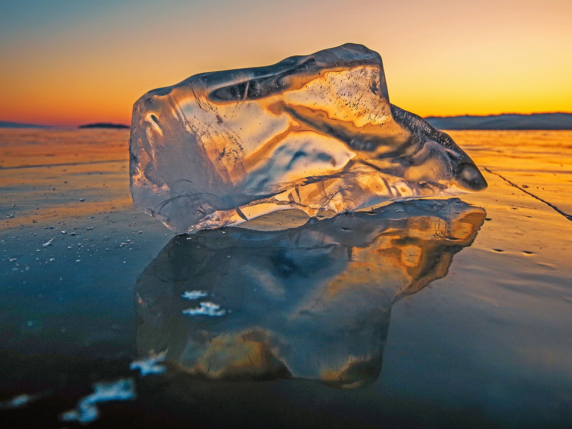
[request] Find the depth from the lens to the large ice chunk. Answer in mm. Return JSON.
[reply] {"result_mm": 621}
